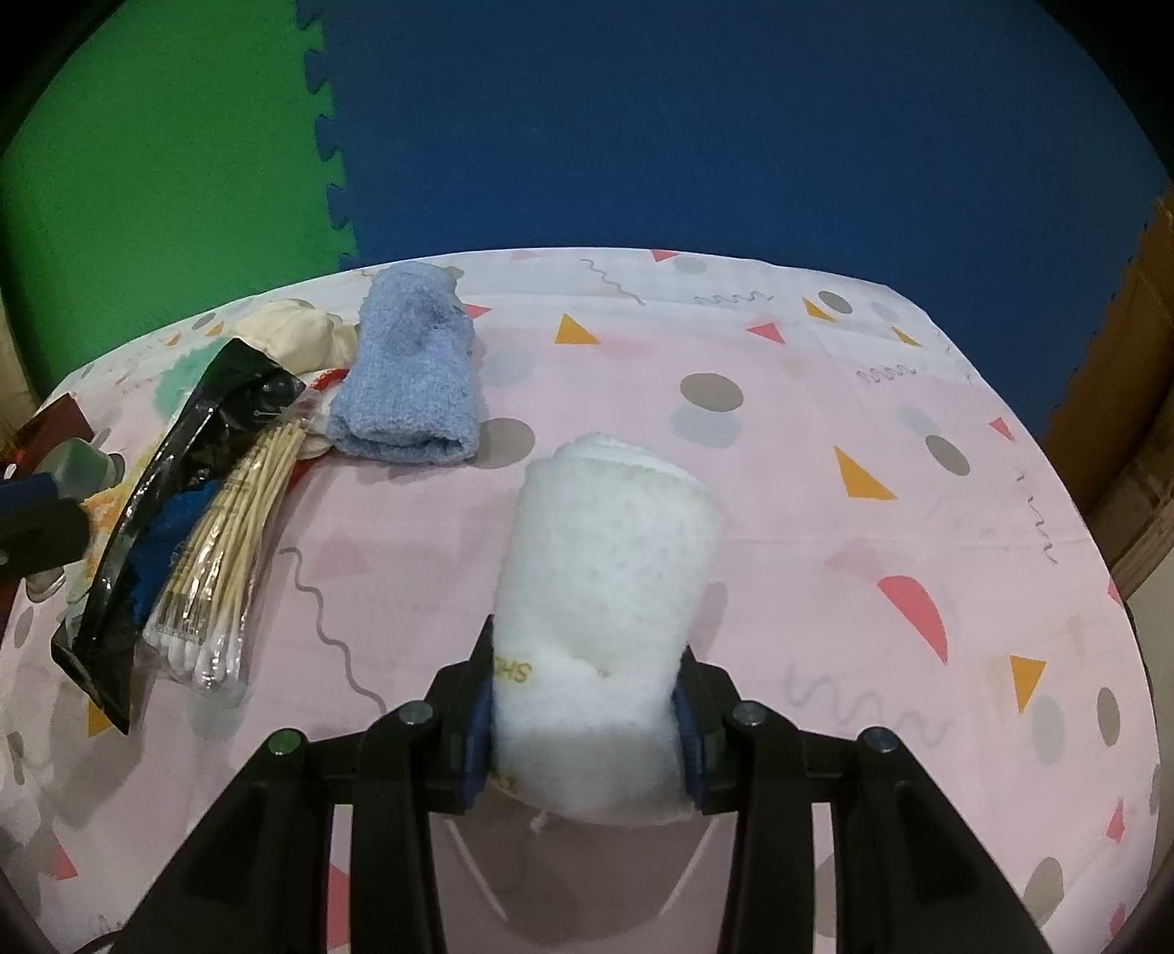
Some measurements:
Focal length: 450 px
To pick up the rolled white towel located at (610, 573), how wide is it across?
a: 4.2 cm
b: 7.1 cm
a
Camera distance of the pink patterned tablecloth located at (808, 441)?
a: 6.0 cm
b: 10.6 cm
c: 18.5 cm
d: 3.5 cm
c
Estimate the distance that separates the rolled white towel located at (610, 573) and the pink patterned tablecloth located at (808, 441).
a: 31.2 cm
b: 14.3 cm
b
